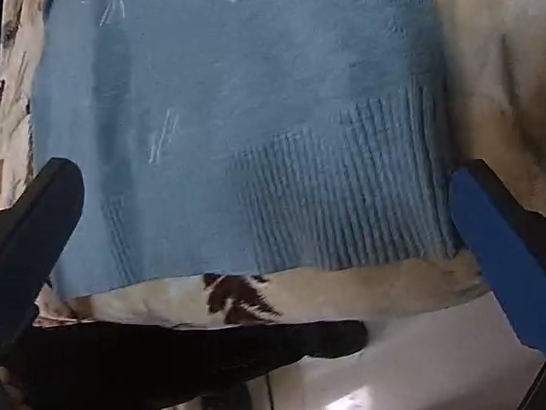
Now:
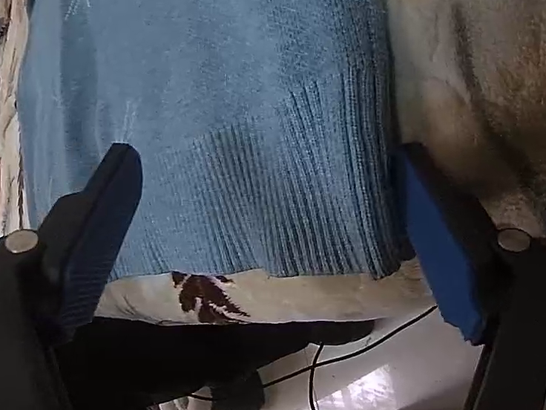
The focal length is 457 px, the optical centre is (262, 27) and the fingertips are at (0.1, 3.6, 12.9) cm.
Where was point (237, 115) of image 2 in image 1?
[295, 125]
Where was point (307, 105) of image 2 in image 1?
[371, 116]
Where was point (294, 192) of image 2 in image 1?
[353, 194]
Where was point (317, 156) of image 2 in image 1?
[379, 161]
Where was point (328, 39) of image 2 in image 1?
[395, 59]
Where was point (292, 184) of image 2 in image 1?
[351, 187]
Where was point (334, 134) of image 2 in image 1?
[399, 142]
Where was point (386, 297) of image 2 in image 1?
[420, 292]
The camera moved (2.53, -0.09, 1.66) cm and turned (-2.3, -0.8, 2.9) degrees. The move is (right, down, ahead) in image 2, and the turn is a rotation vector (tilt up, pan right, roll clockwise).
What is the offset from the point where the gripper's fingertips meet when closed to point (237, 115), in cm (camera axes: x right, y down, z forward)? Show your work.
In image 1: (295, 125)
Lens distortion: small
With the camera's turn undone = (295, 125) rotated by (2.3, 0.8, -2.9) degrees = (306, 104)
Shift in x = 306 - 237 = 69 px
Pixels from centre = 306 - 262 = 44 px
Depth = (focal length * move right - pixels from centre * move ahead) / shift = (457 * 2.53 - 44 * 1.66) / 69 = (1156.21 - 73.04) / 69 = 1083.17 / 69 = 15.7 cm
Right of the camera = (x - centre x) * depth / focal length = (237 - 262) * 15.7 / 457 = -0.9 cm
Down from the camera = (y - centre y) * depth / focal length = (115 - 27) * 15.7 / 457 = 3.0 cm
From the fingertips = (right, down, depth) - fingertips = (-0.9, 3.0, 15.7) - (0.1, 3.6, 12.9) = (-1.0, -0.6, 2.8) cm
Is that point where the fingertips would close? no
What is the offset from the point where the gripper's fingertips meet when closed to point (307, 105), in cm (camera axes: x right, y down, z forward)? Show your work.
In image 1: (371, 116)
Lens distortion: small
With the camera's turn undone = (371, 116) rotated by (2.3, 0.8, -2.9) degrees = (381, 92)
Shift in x = 381 - 307 = 74 px
Pixels from centre = 381 - 262 = 119 px
Depth = (focal length * move right - pixels from centre * move ahead) / shift = (457 * 2.53 - 119 * 1.66) / 74 = (1156.21 - 197.54) / 74 = 958.67 / 74 = 13.0 cm
Right of the camera = (x - centre x) * depth / focal length = (307 - 262) * 13.0 / 457 = 1.3 cm
Down from the camera = (y - centre y) * depth / focal length = (105 - 27) * 13.0 / 457 = 2.2 cm
From the fingertips = (right, down, depth) - fingertips = (1.3, 2.2, 13.0) - (0.1, 3.6, 12.9) = (1.2, -1.4, 0.1) cm
Is that point where the fingertips would close? maybe
